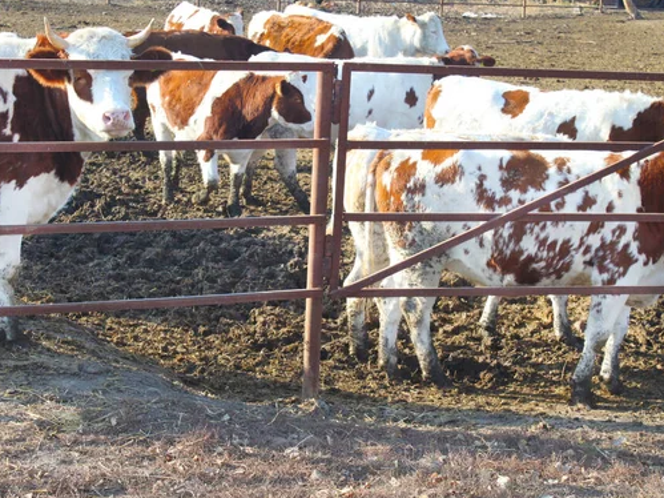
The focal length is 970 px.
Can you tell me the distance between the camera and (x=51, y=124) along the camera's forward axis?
5.72 meters

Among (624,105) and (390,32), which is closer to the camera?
(624,105)

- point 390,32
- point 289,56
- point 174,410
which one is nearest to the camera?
point 174,410

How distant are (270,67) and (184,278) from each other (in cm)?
305

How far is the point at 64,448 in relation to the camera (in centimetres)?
406

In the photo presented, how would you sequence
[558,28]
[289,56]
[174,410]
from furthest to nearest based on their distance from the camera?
[558,28]
[289,56]
[174,410]

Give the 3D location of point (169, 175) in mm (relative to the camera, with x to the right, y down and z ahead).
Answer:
(-1607, -731, 9543)

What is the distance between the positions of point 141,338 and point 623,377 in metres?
3.09

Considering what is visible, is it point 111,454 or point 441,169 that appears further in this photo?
point 441,169

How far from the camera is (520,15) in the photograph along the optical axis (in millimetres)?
28262

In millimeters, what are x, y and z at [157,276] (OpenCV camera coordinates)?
(-1313, 206, 7264)

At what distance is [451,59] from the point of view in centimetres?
1120

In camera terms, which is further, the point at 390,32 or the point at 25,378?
the point at 390,32

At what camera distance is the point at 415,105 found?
34.0ft

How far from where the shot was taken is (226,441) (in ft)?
13.9

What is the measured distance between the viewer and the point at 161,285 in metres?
7.10

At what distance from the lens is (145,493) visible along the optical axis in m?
3.76

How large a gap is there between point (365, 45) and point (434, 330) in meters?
8.87

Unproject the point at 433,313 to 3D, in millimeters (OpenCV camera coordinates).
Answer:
(740, 473, 7096)

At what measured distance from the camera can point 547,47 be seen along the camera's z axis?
820 inches

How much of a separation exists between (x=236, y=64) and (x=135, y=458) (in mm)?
1826

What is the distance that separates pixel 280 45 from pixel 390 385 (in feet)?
30.4

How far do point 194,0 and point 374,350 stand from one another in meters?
21.6
